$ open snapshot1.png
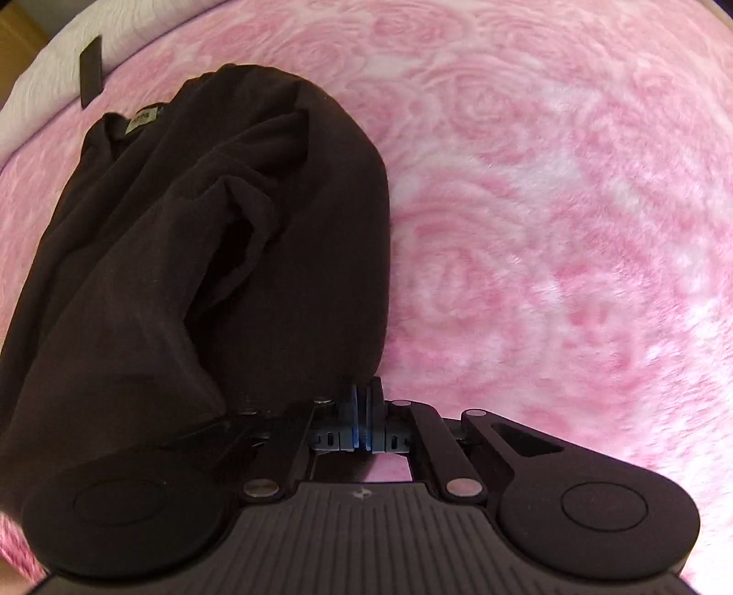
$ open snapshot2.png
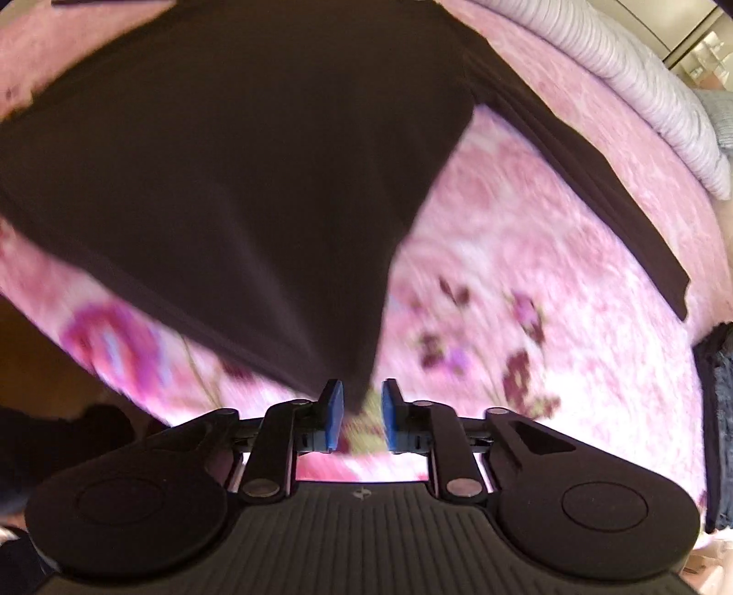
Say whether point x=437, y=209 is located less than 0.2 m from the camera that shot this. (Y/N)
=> N
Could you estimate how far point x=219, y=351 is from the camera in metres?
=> 0.211 m
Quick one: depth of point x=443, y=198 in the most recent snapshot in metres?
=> 0.306 m
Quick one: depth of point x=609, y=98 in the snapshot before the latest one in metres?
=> 0.185 m
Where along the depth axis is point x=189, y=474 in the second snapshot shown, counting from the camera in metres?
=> 0.057 m
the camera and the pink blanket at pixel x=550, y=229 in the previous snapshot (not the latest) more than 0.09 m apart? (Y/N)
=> Y
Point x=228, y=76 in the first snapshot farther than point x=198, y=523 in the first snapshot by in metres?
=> 0.183 m
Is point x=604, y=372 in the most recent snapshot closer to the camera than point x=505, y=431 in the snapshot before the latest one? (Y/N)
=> N
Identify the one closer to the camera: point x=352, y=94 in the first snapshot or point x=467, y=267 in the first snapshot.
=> point x=467, y=267 in the first snapshot
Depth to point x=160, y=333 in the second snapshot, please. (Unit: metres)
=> 0.201 m
